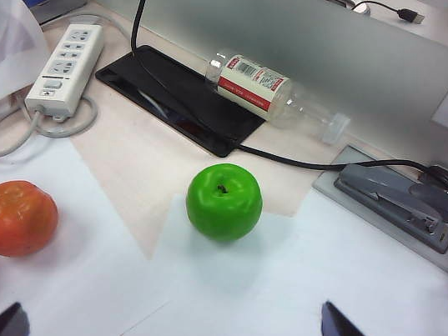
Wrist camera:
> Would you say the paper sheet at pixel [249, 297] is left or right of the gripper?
right
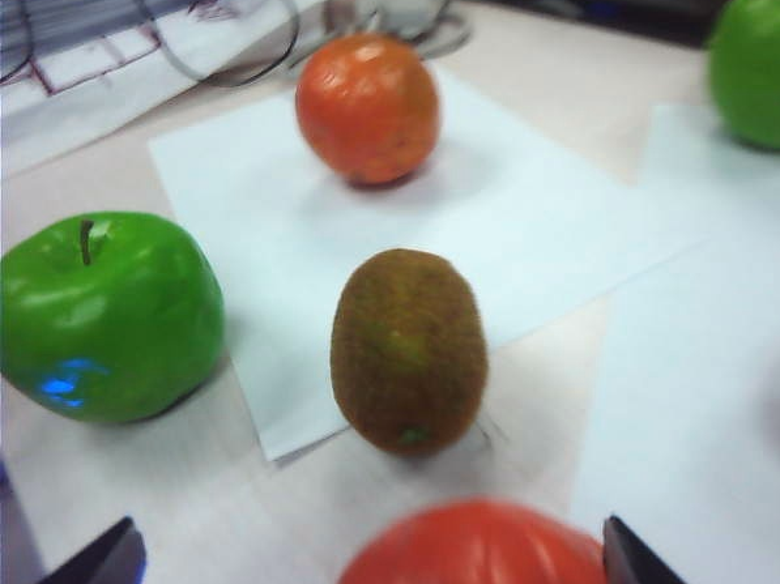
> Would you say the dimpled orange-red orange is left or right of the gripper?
left
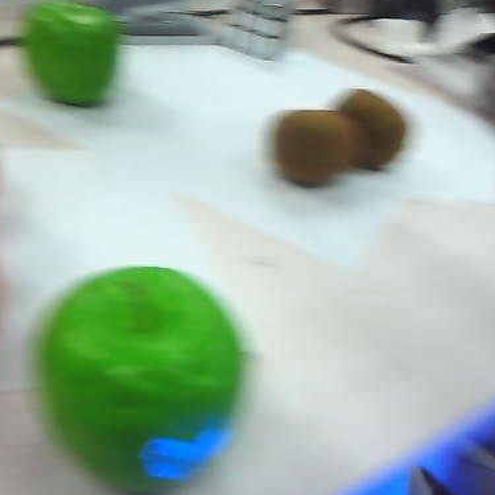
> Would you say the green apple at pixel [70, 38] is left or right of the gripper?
left
